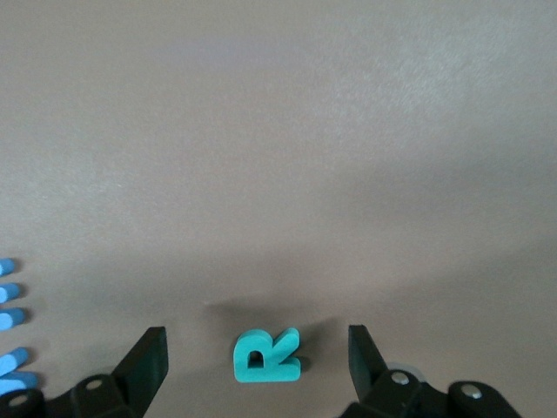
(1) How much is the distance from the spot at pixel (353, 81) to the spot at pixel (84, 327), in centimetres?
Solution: My estimate is 19cm.
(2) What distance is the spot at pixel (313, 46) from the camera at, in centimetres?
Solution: It's 17cm away.
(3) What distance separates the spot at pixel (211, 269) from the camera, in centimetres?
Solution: Estimated at 18cm.
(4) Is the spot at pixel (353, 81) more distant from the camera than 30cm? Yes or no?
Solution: no
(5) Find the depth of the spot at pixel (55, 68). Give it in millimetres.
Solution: 171mm.
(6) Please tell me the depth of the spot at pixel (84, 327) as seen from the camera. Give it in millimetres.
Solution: Close to 180mm.
